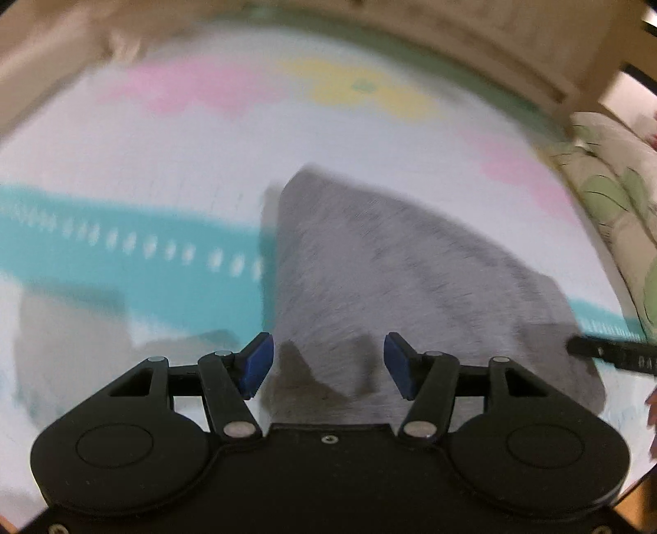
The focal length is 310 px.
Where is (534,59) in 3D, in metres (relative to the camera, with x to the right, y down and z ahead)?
(0.850, -0.867, 0.816)

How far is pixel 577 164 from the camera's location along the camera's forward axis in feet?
1.753

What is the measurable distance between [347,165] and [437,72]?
30.33 inches

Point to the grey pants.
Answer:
[411,279]

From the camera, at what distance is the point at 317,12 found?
0.783m

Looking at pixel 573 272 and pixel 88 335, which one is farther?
pixel 573 272

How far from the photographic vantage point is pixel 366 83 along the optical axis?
53.7 centimetres

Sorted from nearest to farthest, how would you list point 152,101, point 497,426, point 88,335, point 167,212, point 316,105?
point 497,426 → point 88,335 → point 167,212 → point 152,101 → point 316,105

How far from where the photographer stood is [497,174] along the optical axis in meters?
0.460

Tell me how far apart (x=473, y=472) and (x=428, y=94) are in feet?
2.503

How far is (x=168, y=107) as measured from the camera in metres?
0.313

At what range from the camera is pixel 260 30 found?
24.76 inches

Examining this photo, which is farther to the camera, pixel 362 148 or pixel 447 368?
pixel 362 148

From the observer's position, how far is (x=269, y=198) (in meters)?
0.262

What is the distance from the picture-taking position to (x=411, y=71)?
2.291 ft

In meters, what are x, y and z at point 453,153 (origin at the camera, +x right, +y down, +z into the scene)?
(0.208, -0.193, 0.451)

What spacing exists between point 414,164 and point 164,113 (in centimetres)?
33.1

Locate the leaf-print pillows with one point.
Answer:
(615, 197)

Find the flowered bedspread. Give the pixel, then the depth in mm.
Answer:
(164, 156), 257 mm

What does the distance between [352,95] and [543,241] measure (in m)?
0.397
